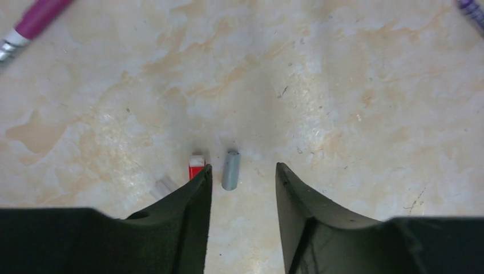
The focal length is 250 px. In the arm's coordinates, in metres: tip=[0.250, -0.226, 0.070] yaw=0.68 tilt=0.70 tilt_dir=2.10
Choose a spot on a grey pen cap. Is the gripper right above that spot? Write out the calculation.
Grey pen cap: at (232, 159)
Going straight down, the gripper lands at: (237, 148)
Offset right in the picture: about -0.005 m
Offset up in the picture: about -0.008 m
Picture right, in the arm's axes = (cos(yaw), sin(yaw)) = (cos(0.68), sin(0.68)) = (0.778, 0.629)
Picture up, in the arm's axes = (-sin(yaw), cos(yaw)) = (-0.629, 0.778)
Move = offset right * picture right + offset up * picture up = -0.005 * (0.778, 0.629) + (-0.008) * (-0.629, 0.778) = (0.001, -0.009) m
Goal = tip + move = (0.250, -0.226) + (0.001, -0.009) = (0.251, -0.235) m
Distance to move = sqrt(0.001^2 + (-0.009)^2) = 0.009 m
Lined up (within 0.02 m)? 0.009 < 0.02, so yes
